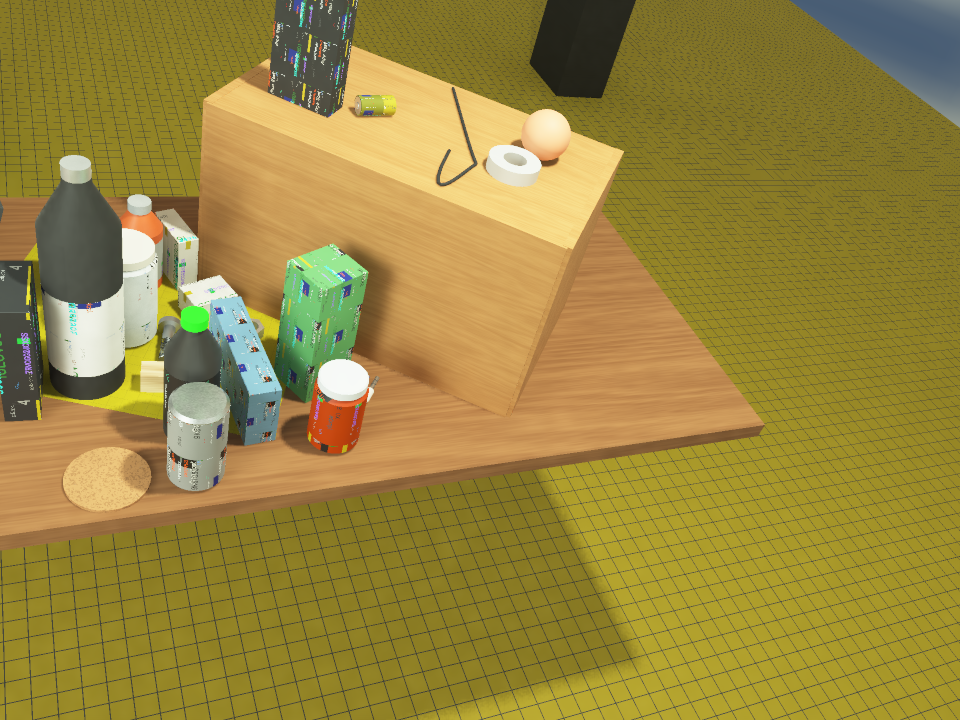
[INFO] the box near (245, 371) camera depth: 1098 millimetres
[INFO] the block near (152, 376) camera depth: 1141 millimetres
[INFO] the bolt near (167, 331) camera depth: 1213 millimetres
